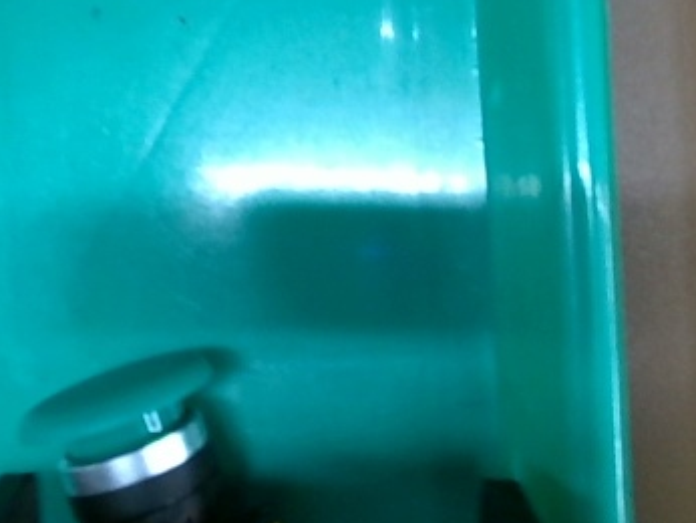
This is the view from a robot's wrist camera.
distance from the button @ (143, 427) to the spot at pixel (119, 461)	0.3 in
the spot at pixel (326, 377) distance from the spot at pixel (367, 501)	1.1 in
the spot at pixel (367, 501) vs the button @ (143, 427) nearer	The button @ (143, 427)
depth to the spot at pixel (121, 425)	6.0 in
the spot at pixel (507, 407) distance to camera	6.6 in
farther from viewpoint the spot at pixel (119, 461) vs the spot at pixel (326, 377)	The spot at pixel (326, 377)
